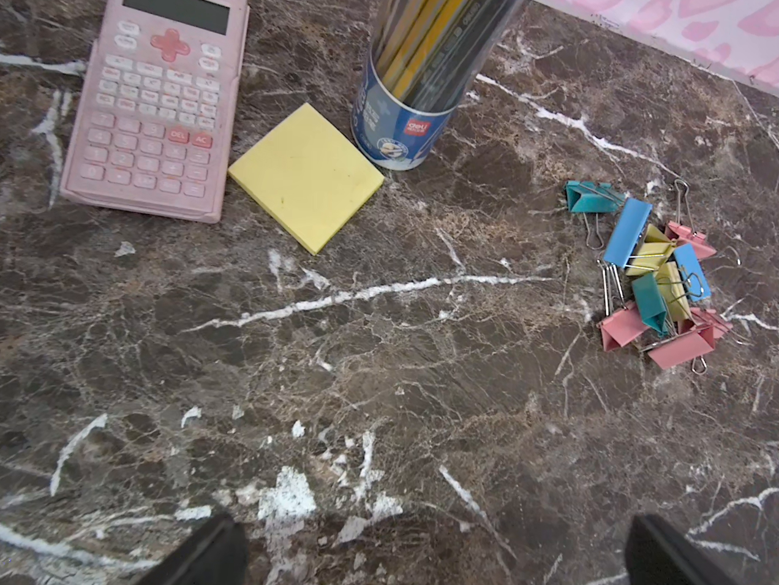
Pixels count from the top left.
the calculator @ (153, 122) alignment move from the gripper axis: 17.4cm to the left; 6.5cm up.
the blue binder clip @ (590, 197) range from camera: 36.8cm.
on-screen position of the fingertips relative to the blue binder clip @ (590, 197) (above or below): Below.
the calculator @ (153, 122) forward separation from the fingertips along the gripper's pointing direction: 21.1cm.
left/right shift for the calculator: 17.4cm to the left.
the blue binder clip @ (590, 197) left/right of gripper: Right.
